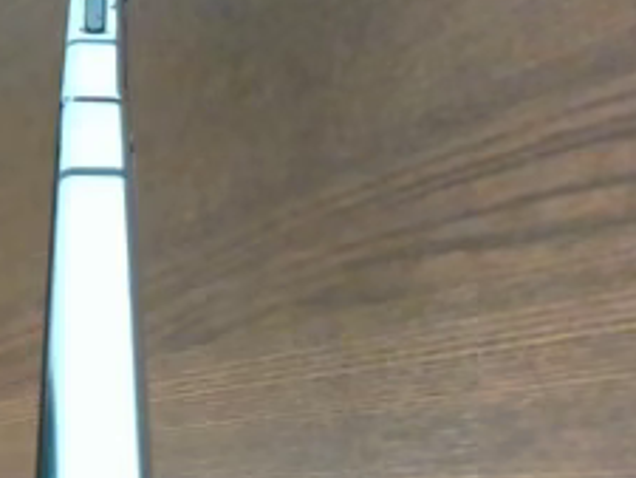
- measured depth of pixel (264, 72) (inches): 13.1
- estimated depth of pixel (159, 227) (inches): 14.1
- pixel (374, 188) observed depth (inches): 11.8
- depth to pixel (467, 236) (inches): 10.9
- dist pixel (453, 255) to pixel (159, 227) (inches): 5.0
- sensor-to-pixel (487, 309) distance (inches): 10.7
